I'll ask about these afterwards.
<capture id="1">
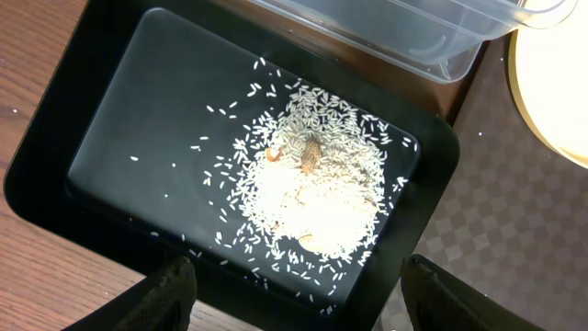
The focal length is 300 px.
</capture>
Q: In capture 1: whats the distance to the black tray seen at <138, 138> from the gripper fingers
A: 7.7 inches
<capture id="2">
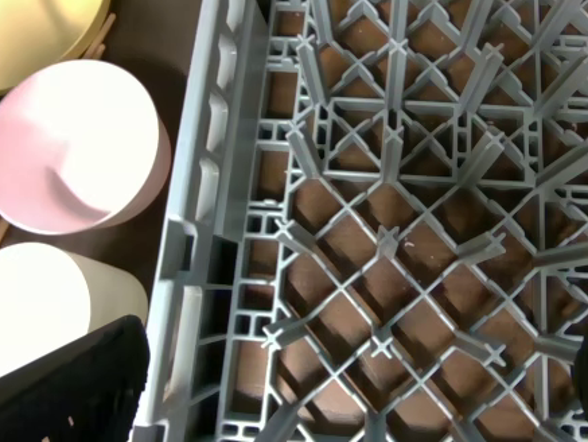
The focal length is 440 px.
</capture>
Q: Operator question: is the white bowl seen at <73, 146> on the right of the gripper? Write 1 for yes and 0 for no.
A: 0
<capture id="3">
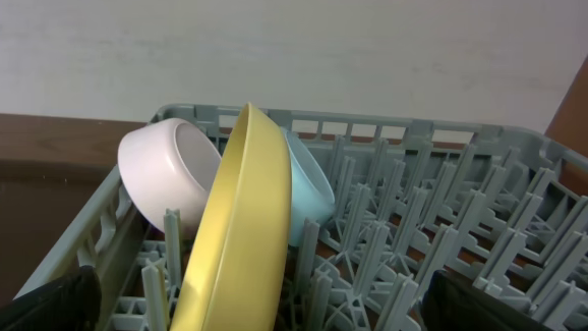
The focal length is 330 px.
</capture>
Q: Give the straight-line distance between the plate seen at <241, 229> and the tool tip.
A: 0.8 inches
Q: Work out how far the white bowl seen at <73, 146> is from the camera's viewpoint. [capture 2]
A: 12.6 inches
